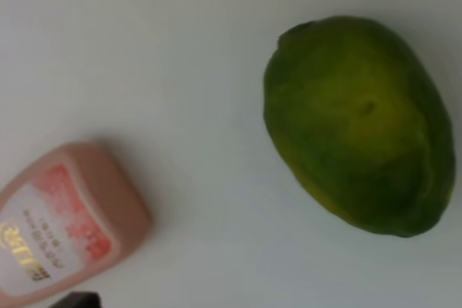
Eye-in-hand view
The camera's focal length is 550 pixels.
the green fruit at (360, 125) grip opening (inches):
2
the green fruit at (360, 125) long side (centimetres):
9
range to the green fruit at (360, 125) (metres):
0.18
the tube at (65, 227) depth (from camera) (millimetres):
232
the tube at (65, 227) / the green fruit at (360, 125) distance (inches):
5
